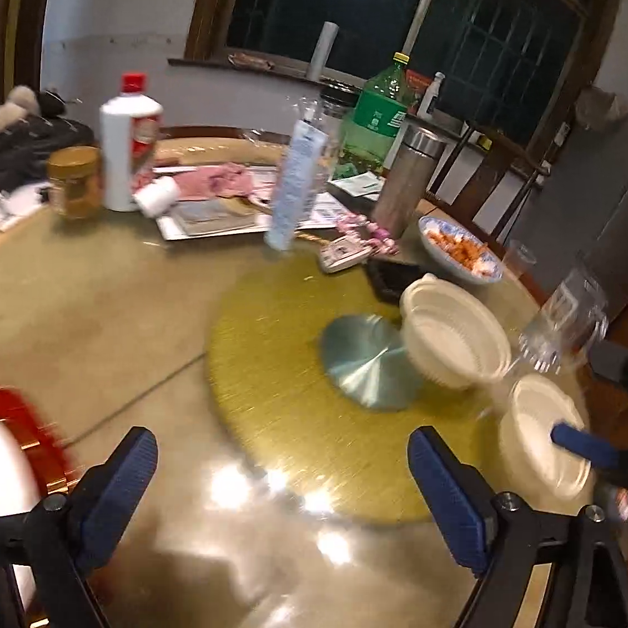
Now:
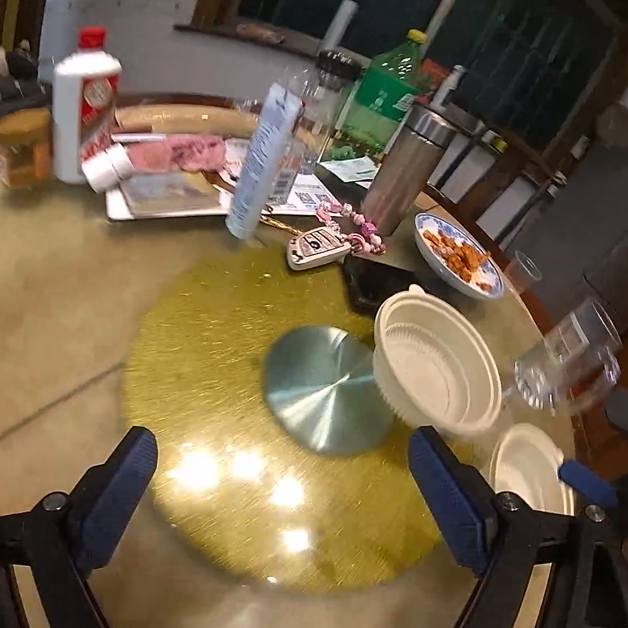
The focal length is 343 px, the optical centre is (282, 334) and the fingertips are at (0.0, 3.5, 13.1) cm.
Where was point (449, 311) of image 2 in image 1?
[458, 293]
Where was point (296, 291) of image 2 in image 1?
[332, 289]
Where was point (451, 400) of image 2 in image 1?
[470, 360]
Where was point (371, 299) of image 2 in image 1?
[394, 289]
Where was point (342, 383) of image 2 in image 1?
[382, 355]
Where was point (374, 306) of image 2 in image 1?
[396, 294]
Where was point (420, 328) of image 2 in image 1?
[436, 310]
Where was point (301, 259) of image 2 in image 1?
[333, 262]
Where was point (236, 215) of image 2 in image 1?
[278, 230]
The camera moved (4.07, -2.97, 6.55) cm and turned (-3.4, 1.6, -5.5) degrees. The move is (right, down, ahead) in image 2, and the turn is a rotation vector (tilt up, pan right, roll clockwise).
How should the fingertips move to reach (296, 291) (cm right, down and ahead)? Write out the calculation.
Same point in image 1: (332, 289)
Lens distortion: small
Corrected for the turn = (332, 289) rotated by (3.4, -1.6, 5.5) degrees = (328, 273)
Shift in x = 328 - 296 = 32 px
Pixels from centre = 328 - 282 = 46 px
Depth = (focal length · move right - pixels from centre · move ahead) / shift = (343 · 4.07 - 46 · 6.55) / 32 = (1396.01 - 301.3) / 32 = 1094.71 / 32 = 34.2 cm
Right of the camera = (x - centre x) · depth / focal length = (296 - 282) · 34.2 / 343 = 1.4 cm
Down from the camera = (y - centre y) · depth / focal length = (291 - 334) · 34.2 / 343 = -4.3 cm
From the fingertips = (right, down, depth) - fingertips = (1.4, -4.3, 34.2) - (0.0, 3.5, 13.1) = (1.4, -7.8, 21.1) cm
Between the fingers? no
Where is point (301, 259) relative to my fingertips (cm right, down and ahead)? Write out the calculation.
Same point in image 1: (333, 262)
Lens distortion: small
Corrected for the turn = (333, 262) rotated by (3.4, -1.6, 5.5) degrees = (332, 246)
Shift in x = 332 - 301 = 31 px
Pixels from centre = 332 - 282 = 50 px
Depth = (focal length · move right - pixels from centre · move ahead) / shift = (343 · 4.07 - 50 · 6.55) / 31 = (1396.01 - 327.5) / 31 = 1068.51 / 31 = 34.5 cm
Right of the camera ≈ 2.0 cm
Down from the camera ≈ -7.7 cm
From the fingertips = (right, down, depth) - fingertips = (2.0, -7.7, 34.5) - (0.0, 3.5, 13.1) = (2.0, -11.2, 21.4) cm
Between the fingers? no
